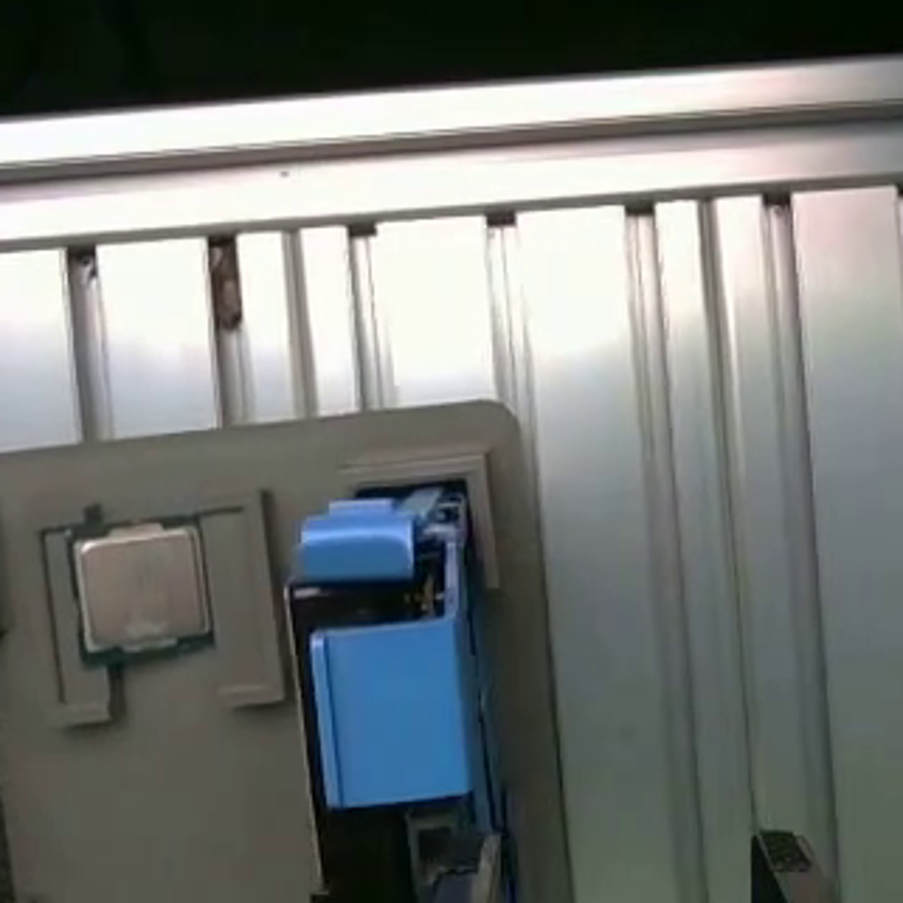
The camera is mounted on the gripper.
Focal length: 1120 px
Between the disk and the grey parts tray, the one that comes first in depth is the disk.
From the image, the width of the processor chip is estimated at 3.3 cm.
The estimated depth of the processor chip from the camera is 29.9 cm.
